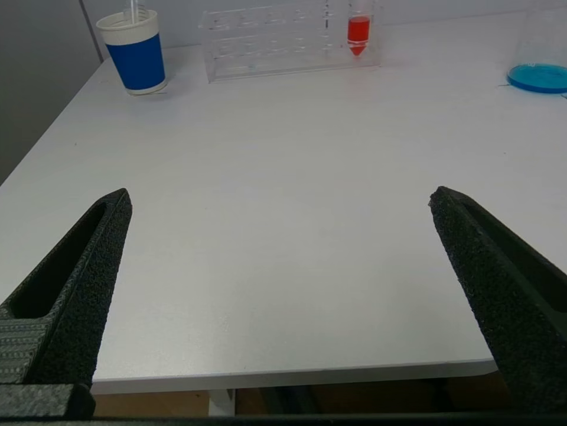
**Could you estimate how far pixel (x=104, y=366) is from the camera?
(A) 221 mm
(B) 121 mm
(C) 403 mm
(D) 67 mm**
A

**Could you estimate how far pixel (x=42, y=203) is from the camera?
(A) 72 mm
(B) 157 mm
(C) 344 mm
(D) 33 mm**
C

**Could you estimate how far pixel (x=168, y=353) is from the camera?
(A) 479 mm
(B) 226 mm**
B

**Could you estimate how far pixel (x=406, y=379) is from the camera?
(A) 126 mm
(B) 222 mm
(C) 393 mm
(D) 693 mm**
B

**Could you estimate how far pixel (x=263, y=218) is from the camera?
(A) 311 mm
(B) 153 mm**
A

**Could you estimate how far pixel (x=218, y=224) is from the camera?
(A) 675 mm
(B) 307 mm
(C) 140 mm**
B

